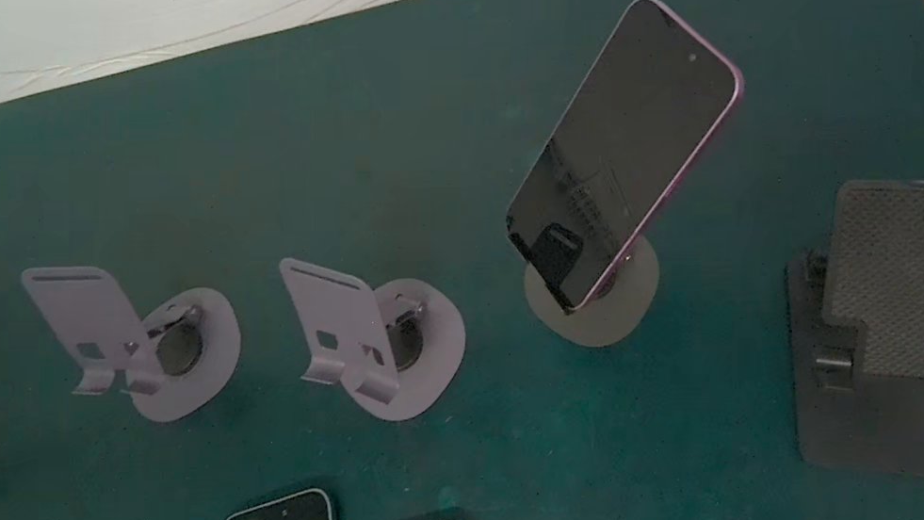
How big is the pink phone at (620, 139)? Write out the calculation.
Actual span ≈ 14.3 cm
Edge pixels: (532, 265), (697, 33)
Apparent span = √((697 − 532)² + (265 − 33)²) = 285 px
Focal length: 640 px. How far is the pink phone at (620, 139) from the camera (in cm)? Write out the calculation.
Depth = focal length × actual span / apparent span = 640 × 14.3 / 285 = 32.1 cm
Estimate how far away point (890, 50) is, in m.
0.446
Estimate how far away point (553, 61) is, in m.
0.496
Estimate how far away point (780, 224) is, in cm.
40.6
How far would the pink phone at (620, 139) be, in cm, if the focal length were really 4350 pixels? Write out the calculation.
Depth = focal length × actual span / apparent span = 4350 × 14.3 / 285 = 218.3 cm
